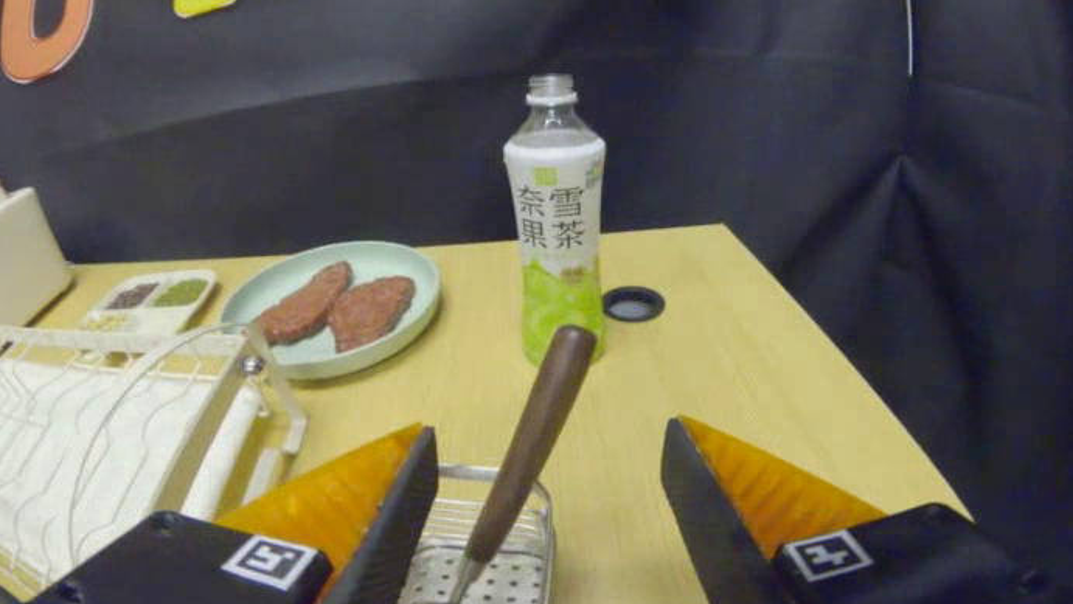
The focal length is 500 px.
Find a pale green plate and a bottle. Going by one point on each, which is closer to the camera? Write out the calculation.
Pale green plate: pixel (263, 294), depth ~ 41.5 cm
Bottle: pixel (555, 224), depth ~ 28.2 cm
Depths: 28.2 < 41.5
Answer: bottle
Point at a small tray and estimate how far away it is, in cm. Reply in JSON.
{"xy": [154, 298], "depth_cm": 42.1}
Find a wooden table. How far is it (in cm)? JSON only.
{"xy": [736, 395], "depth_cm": 29.3}
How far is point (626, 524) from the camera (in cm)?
20.7
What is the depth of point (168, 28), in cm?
47.0
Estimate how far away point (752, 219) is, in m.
0.653
